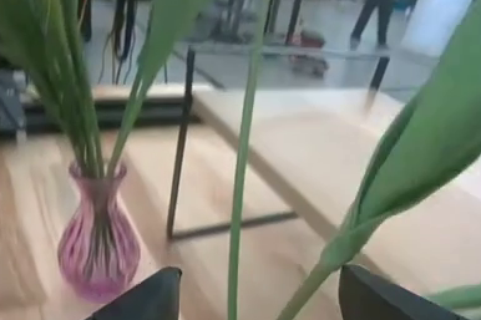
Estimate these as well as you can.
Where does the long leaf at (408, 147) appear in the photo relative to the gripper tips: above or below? Above
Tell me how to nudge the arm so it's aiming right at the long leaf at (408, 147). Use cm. Right by 4.3 cm; up by 3.2 cm
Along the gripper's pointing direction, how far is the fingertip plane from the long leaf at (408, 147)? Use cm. 1.9 cm
